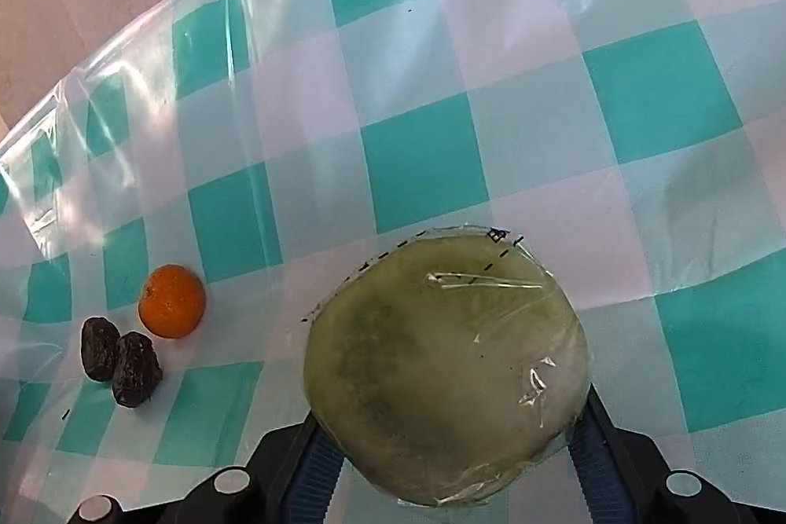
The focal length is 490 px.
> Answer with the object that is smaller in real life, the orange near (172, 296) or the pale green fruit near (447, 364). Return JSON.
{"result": "orange"}
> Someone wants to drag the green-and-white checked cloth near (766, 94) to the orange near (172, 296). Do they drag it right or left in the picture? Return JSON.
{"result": "left"}
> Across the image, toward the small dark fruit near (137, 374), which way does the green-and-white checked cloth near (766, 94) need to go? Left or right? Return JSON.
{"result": "left"}
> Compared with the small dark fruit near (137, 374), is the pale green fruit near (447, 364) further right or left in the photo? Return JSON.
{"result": "right"}
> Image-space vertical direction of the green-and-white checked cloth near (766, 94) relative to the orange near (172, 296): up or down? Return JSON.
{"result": "up"}
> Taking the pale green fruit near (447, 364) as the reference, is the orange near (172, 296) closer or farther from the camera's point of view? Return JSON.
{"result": "farther"}
